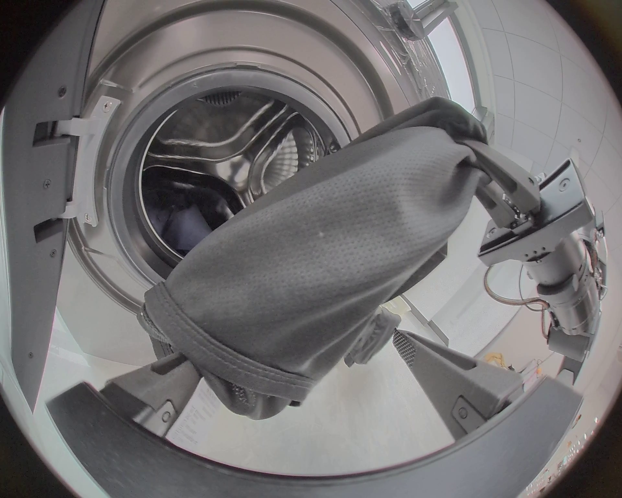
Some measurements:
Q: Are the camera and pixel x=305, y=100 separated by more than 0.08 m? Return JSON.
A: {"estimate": true}
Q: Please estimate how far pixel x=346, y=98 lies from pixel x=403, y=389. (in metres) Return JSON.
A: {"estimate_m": 1.226}
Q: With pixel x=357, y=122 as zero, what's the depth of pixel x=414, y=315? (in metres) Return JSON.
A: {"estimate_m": 1.730}
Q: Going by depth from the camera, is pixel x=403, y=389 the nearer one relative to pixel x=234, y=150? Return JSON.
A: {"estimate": false}
